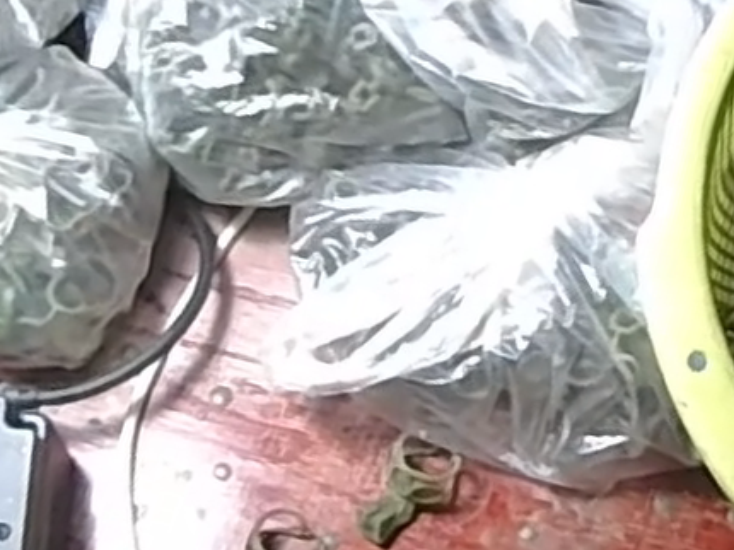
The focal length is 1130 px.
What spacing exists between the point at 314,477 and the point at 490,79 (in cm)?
13.7

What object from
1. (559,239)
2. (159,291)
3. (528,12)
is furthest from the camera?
(159,291)

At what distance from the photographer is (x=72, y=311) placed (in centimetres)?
34.5

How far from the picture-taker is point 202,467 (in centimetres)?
36.3

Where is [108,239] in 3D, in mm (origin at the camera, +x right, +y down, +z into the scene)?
(-79, -10, 354)

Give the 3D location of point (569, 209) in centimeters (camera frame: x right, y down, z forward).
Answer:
(6.0, -1.9, 33.4)

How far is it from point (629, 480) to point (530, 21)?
15.1 cm

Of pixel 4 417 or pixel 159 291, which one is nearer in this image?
pixel 4 417

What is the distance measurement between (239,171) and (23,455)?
0.359 ft

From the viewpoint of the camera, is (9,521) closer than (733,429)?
No

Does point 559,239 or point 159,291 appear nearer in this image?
point 559,239

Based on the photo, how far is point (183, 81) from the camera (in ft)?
1.153

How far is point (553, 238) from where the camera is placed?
1.097 ft

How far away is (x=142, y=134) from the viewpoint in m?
0.362

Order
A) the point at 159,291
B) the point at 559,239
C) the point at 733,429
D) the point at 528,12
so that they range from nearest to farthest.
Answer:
1. the point at 733,429
2. the point at 528,12
3. the point at 559,239
4. the point at 159,291

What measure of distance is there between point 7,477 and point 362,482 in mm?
110

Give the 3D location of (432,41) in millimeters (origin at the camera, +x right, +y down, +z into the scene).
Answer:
(19, -67, 332)

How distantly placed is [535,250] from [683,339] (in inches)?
3.61

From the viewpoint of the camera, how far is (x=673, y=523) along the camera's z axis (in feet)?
1.168

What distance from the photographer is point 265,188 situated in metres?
0.369

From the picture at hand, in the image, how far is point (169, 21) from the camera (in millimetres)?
355

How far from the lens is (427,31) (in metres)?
0.332

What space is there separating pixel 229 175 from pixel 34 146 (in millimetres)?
58
